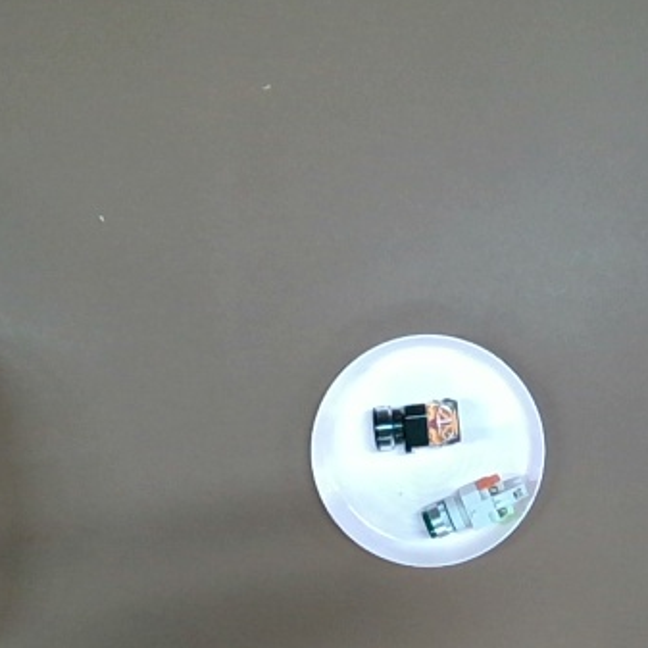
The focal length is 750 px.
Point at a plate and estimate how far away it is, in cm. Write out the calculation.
Location: (375, 491)
Endpoints: (312, 450), (543, 450)
Size in pixels = 543 - 312 = 231 px
Actual size ≈ 18.3 cm
Distance = focal length · actual size / size in pixels = 750 · 18.3 / 231 = 59.4 cm
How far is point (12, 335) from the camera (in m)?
0.60
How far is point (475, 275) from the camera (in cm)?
59.1
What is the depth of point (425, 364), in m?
0.59
